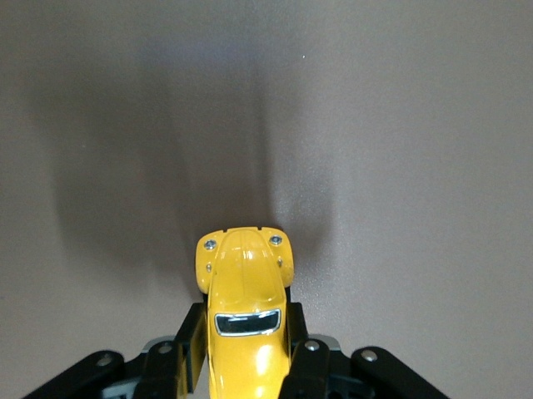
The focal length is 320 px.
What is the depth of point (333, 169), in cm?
16.1
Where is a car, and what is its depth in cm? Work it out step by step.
Pixel: (244, 320)
Opposite edges: (206, 312), (286, 312)
Size in the image = 286 − 206 = 80 px
Physical size ≈ 3.3 cm
Distance = focal length × physical size / size in the image = 320 × 3.3 / 80 = 13.2 cm
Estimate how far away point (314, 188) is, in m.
0.162
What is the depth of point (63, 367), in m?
0.170
